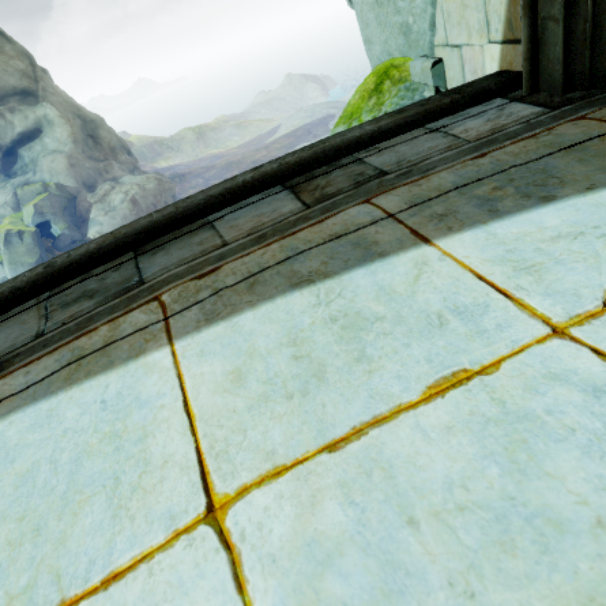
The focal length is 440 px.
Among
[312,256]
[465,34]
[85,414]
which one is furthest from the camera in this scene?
[465,34]

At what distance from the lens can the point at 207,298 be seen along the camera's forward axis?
1.63 metres

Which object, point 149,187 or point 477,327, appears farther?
point 149,187

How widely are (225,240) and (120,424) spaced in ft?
3.47

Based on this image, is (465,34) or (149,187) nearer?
(465,34)

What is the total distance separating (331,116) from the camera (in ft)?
188

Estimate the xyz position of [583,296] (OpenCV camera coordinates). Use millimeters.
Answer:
(656, -24, 1091)

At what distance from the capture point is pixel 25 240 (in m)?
27.8

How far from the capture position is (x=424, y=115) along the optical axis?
8.14 feet

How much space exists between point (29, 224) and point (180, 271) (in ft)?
114

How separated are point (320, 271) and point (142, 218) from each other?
144 centimetres

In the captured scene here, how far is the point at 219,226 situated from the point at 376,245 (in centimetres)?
97

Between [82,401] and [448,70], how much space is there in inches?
135

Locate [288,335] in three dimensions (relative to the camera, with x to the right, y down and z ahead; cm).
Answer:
(-5, 9, 130)

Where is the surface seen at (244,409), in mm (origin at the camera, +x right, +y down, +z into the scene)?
(-152, 260, 1114)

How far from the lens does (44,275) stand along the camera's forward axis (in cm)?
219

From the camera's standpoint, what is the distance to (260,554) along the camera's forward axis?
818mm

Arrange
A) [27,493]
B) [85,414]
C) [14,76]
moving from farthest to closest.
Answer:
[14,76]
[85,414]
[27,493]

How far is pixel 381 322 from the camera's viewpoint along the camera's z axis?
4.03 feet

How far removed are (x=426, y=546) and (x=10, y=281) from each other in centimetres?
244

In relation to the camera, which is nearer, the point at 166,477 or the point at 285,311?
the point at 166,477

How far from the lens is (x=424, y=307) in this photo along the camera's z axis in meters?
1.23

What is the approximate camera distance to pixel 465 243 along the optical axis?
1417mm
